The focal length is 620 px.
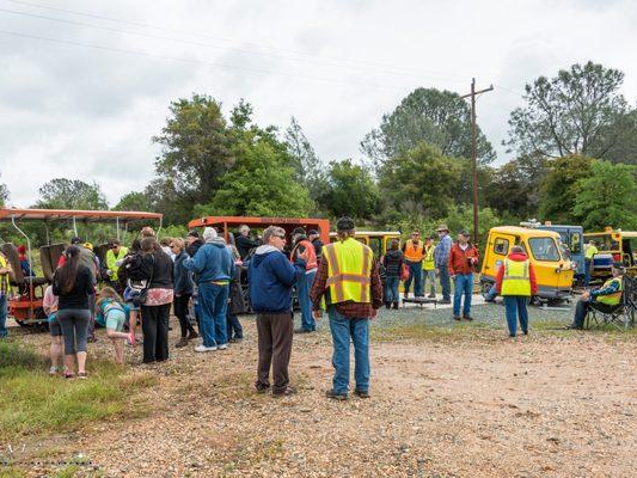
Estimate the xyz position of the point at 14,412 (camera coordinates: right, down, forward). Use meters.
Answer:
(-2.85, 1.63, 5.82)

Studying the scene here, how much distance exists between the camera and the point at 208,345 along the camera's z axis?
29.2ft

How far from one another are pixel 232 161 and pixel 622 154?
32.0 m

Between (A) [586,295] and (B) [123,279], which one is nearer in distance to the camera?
(B) [123,279]

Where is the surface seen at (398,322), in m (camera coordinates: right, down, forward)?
(1.58, 1.64, 12.28)

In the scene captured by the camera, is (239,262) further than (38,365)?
Yes

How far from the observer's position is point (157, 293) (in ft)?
26.7

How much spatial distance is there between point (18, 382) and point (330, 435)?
4002 millimetres

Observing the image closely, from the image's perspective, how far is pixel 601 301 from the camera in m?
11.3

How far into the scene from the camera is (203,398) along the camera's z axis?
6.35 meters

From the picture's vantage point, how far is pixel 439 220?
139 feet

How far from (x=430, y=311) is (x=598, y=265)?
9876mm

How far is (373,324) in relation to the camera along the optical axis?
11924mm

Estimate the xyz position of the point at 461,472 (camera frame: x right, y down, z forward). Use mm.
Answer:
(1012, 1649, 4404)

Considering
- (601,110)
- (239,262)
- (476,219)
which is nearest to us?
(239,262)

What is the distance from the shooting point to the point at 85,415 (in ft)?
18.9

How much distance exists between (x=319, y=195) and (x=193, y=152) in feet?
43.5

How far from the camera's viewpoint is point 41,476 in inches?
171

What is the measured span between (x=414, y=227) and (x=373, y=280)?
33594 millimetres

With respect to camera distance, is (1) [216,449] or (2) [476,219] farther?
(2) [476,219]

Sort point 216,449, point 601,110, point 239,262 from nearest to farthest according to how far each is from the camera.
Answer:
point 216,449 < point 239,262 < point 601,110

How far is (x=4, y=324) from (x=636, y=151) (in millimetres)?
50662

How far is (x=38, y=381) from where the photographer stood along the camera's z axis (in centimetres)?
704
